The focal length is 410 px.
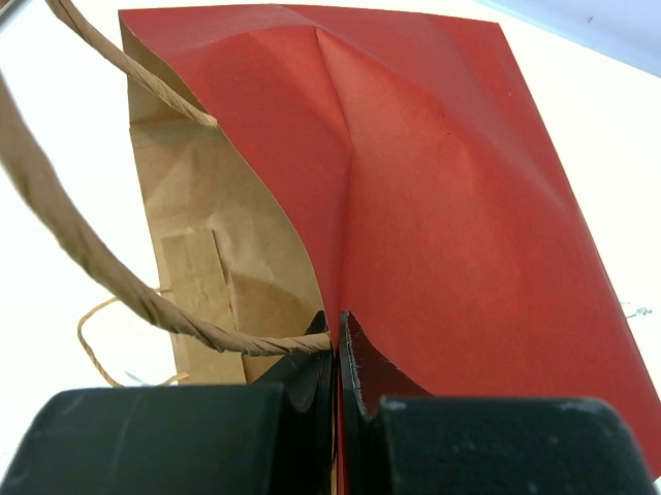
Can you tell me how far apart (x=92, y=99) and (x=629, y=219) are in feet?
1.736

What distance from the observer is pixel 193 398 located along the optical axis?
1.33 inches

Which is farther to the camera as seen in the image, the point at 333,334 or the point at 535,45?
the point at 535,45

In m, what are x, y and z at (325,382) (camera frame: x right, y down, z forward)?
(-0.003, 0.027, 0.087)

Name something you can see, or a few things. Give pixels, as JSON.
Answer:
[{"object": "string handle", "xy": [83, 248]}, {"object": "red wall", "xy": [444, 206]}]

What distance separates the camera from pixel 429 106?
0.221 m

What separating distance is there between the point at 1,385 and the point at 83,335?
0.072 m

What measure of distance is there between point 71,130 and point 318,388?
42.1 cm

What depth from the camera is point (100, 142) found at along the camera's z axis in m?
0.382

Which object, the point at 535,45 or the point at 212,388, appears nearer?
the point at 212,388

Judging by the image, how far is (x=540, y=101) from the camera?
407 millimetres

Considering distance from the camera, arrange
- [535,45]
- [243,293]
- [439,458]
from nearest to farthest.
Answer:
[439,458]
[243,293]
[535,45]

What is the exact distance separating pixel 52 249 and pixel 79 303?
0.058m

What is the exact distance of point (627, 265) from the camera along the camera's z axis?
0.367 metres

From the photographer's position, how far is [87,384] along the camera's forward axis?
329mm

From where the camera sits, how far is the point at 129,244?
358 millimetres

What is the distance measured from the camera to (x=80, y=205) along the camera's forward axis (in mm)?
366

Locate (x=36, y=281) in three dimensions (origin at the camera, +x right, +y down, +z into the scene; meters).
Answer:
(-0.262, 0.023, 0.348)
